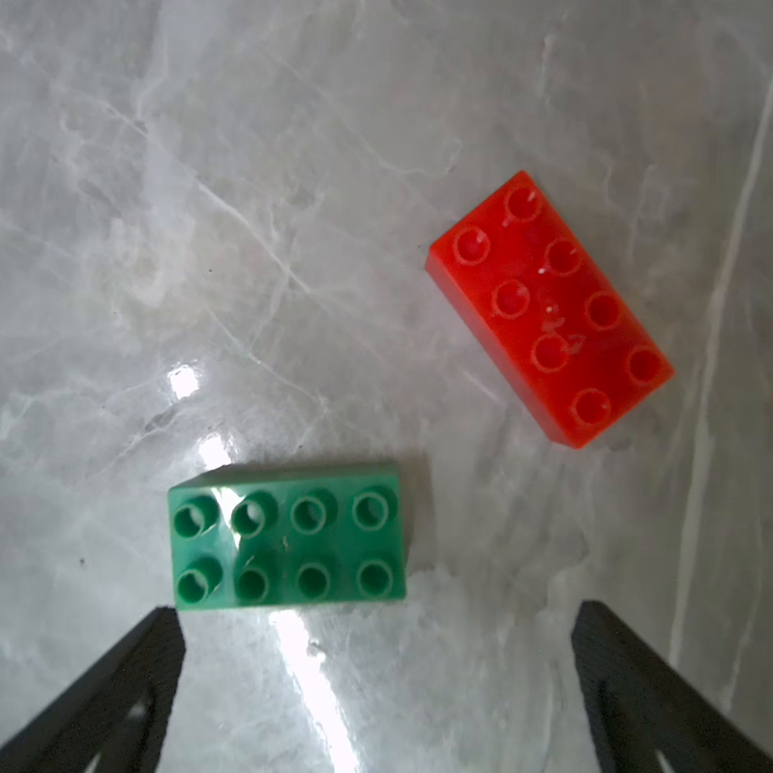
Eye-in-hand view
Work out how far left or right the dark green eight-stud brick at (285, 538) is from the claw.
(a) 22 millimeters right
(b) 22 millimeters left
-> (b)
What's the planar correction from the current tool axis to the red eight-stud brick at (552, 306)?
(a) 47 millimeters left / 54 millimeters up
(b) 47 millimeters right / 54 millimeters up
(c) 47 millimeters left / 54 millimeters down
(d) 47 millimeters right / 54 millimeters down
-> (b)
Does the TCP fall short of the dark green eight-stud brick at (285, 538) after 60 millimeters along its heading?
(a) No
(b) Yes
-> (a)
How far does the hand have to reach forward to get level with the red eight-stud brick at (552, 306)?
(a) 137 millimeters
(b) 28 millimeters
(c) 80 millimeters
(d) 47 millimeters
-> (d)
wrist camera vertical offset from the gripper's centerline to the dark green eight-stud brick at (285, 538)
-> 2 millimeters up
